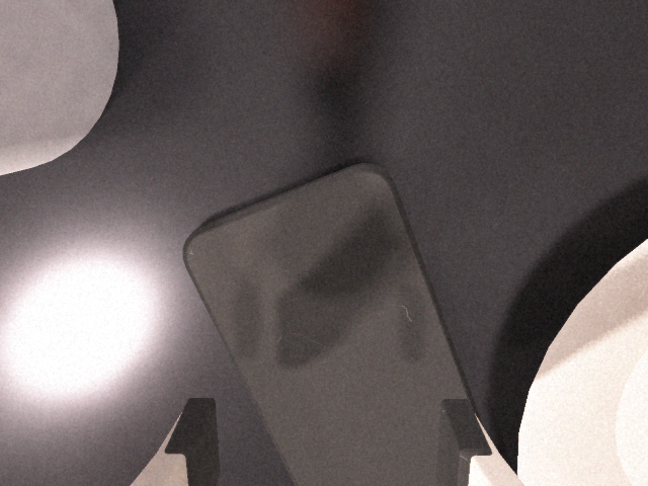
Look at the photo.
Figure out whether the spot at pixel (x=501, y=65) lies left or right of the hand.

right

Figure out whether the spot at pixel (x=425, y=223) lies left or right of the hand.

right

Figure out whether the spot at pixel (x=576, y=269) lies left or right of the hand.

right

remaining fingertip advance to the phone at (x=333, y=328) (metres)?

0.033

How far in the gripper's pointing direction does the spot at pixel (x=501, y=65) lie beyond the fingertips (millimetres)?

41

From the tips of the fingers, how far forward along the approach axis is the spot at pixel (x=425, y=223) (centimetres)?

4.1

